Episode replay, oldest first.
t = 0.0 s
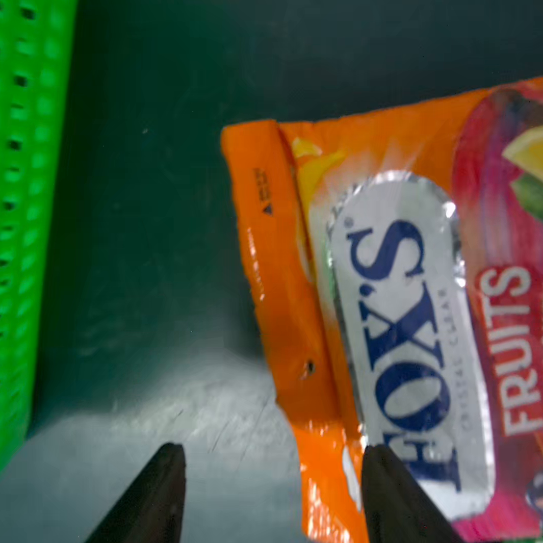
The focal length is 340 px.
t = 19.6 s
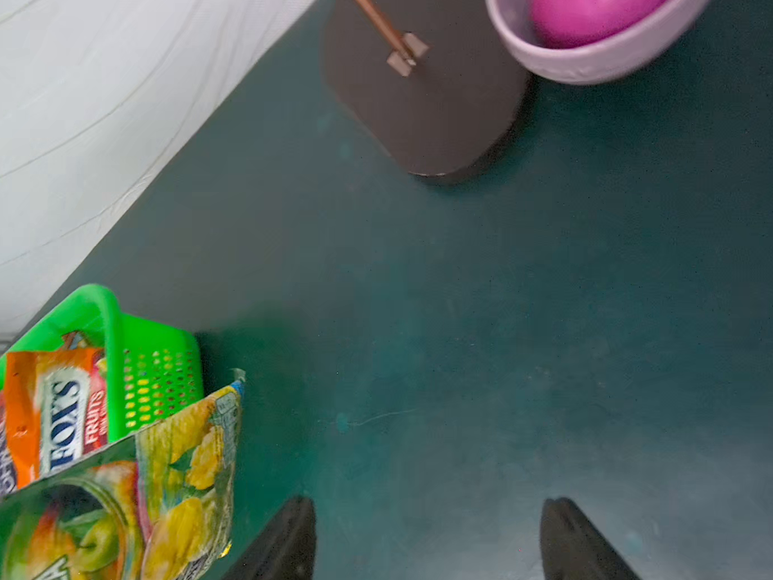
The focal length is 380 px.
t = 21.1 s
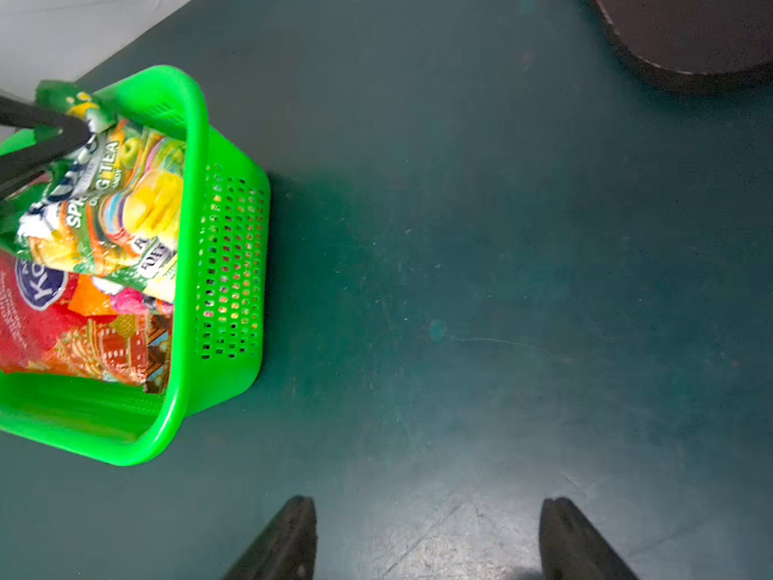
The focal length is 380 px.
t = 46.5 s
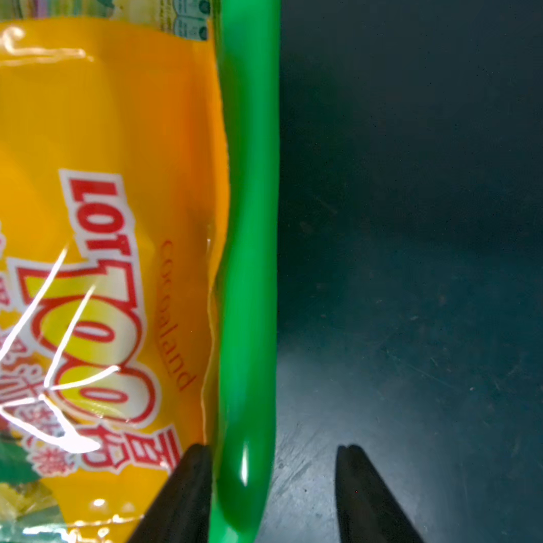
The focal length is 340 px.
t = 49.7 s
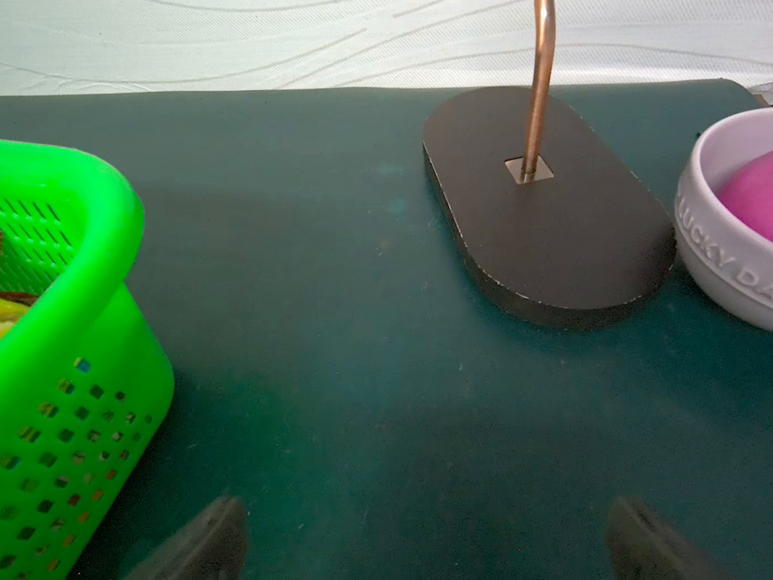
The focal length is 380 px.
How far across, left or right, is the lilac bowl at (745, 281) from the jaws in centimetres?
Right: 13.9 cm.

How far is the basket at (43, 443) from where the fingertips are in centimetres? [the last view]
12.6 cm.

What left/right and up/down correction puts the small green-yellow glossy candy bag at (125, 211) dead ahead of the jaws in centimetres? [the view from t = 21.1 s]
Left: 21.1 cm, up: 2.5 cm.

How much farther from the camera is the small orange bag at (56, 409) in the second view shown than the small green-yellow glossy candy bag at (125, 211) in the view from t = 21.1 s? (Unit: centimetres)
7.8 cm.

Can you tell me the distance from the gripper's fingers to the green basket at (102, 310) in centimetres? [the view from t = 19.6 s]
35.9 cm.

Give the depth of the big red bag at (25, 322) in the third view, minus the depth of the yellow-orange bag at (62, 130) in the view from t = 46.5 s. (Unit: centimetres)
27.2 cm.

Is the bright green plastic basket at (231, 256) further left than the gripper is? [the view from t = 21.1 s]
Yes.

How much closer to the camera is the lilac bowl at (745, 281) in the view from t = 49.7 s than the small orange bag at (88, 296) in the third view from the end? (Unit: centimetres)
17.1 cm.

